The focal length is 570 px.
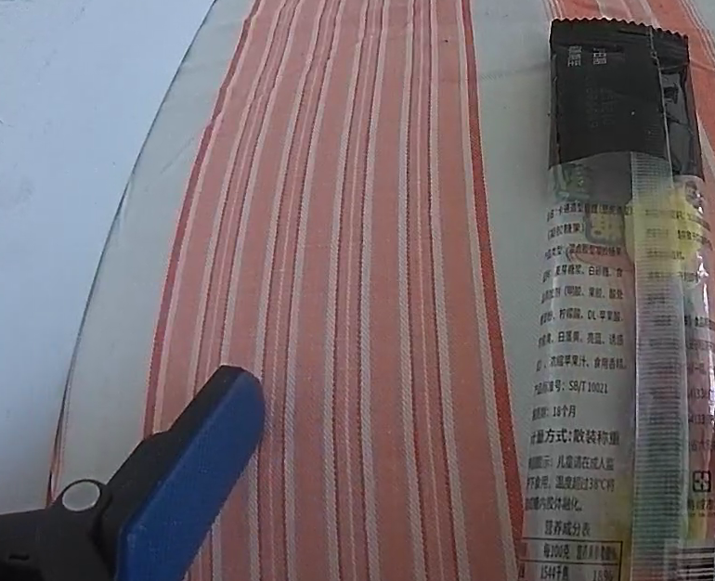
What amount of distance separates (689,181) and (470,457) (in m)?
0.078

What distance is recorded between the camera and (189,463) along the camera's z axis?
0.299 ft

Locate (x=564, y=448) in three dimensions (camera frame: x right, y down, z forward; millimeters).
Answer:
(37, 31, 100)

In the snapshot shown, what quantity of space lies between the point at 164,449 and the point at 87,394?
0.057 metres

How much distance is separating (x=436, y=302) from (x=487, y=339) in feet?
0.046

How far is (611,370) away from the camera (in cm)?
10.2

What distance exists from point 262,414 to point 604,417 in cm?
6.9

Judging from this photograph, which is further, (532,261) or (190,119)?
(190,119)

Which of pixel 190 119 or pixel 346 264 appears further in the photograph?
pixel 190 119

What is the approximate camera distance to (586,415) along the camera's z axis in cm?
10.0

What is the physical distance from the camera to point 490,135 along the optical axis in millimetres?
144

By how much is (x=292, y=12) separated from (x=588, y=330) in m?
0.155

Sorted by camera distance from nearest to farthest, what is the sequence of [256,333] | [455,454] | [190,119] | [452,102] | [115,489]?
[115,489] → [455,454] → [256,333] → [452,102] → [190,119]

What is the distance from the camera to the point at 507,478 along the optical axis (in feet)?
0.344

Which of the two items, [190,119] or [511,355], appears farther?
[190,119]

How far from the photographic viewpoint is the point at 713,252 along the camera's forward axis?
0.114 m

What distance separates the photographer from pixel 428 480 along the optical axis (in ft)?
0.356

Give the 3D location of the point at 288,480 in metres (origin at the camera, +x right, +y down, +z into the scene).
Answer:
(-0.016, 0.039, 0.115)

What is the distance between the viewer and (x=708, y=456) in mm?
90

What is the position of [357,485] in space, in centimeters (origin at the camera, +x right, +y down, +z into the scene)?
(-0.2, 3.9, 11.1)

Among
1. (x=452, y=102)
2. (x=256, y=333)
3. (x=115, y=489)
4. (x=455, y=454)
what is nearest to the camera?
(x=115, y=489)

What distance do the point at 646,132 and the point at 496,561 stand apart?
103mm

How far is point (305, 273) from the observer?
5.39 inches
